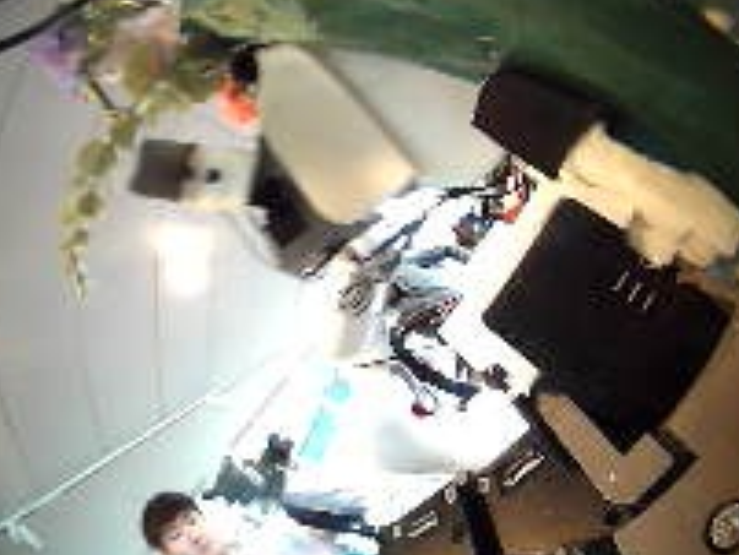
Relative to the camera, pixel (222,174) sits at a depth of 11.7 cm.
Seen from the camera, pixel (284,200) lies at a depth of 13.5 cm.
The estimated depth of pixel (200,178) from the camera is 11.6 cm.
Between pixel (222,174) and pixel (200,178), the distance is 1.2 cm.
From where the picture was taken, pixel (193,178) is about 11.7 cm away.
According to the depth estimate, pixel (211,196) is 11.8 cm from the camera.
